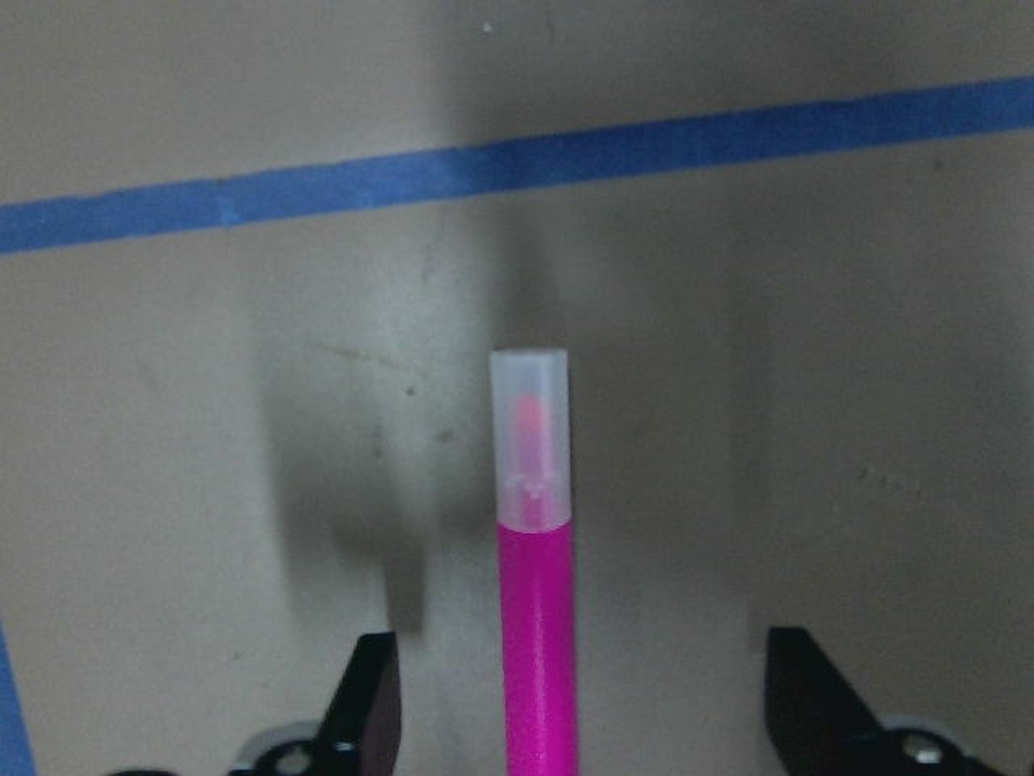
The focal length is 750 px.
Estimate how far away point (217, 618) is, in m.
0.168
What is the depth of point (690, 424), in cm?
15.9
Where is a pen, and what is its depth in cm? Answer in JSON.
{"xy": [529, 379], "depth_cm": 15.7}
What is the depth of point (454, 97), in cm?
14.9
